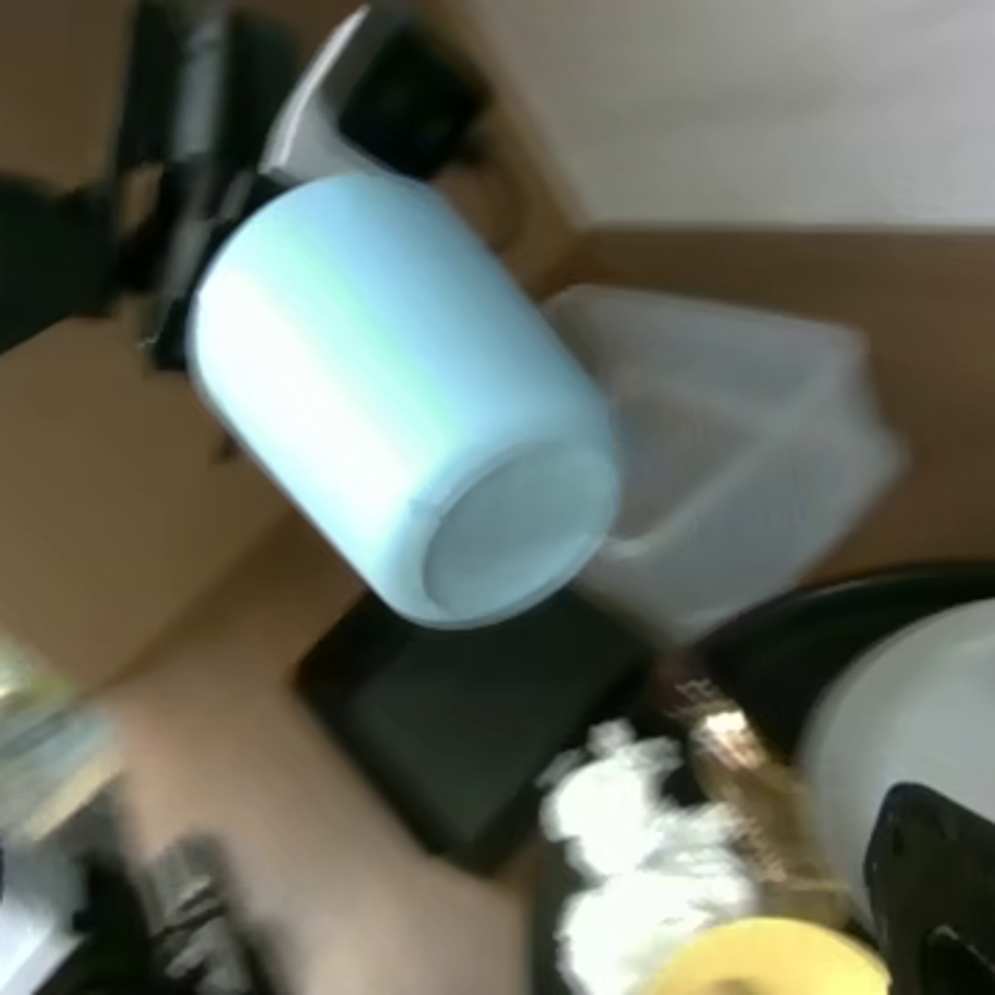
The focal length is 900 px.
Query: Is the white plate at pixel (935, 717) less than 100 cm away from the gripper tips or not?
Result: yes
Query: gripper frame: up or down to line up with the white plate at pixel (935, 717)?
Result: down
